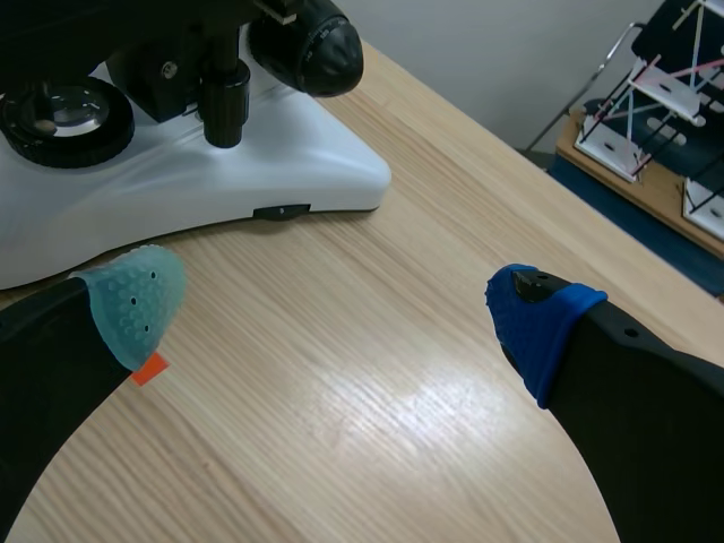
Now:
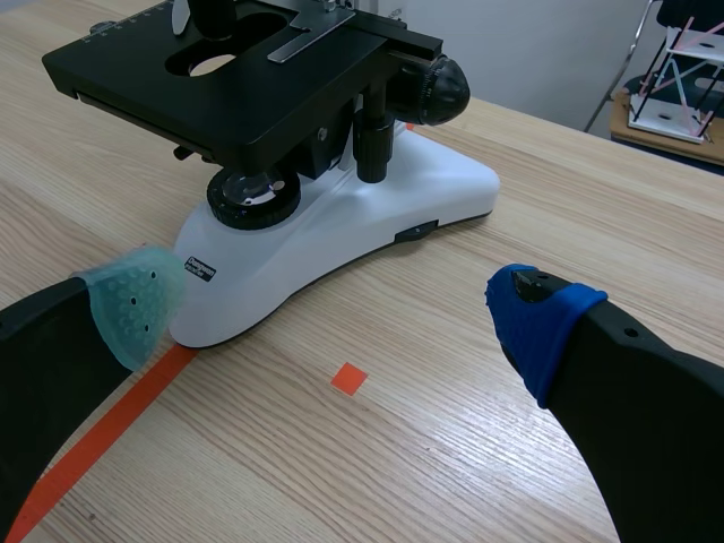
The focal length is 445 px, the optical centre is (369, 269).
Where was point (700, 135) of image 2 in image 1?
[634, 174]
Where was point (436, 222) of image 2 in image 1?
[307, 206]
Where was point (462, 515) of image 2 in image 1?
out of view
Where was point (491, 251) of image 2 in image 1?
[362, 253]
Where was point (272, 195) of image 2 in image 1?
[90, 127]
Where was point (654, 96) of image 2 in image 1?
[606, 123]
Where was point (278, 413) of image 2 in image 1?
hidden
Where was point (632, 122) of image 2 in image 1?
[579, 144]
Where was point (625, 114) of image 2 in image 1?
[575, 133]
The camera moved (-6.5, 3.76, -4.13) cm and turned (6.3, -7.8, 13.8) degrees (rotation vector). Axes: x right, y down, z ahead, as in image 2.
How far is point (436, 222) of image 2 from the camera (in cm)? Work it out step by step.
Same point in image 1: (307, 206)
Lens distortion: small
Without the rotation = (307, 206) rotated by (-6.3, 7.8, -13.8) degrees = (361, 264)
Shift in x = 361 - 436 = -75 px
Pixels from centre = 361 - 369 = -8 px
Depth = (focal length × move right - pixels from centre × move ahead) / shift = (445 × (-6.5) - (-8) × (-4.13)) / (-75) = (-2892.5 - 33.04) / (-75) = -2925.54 / (-75) = 39.0 cm
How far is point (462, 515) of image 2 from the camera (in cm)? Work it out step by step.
Same point in image 1: out of view, so can't triangulate
Depth by eye ≈ 26.5 cm
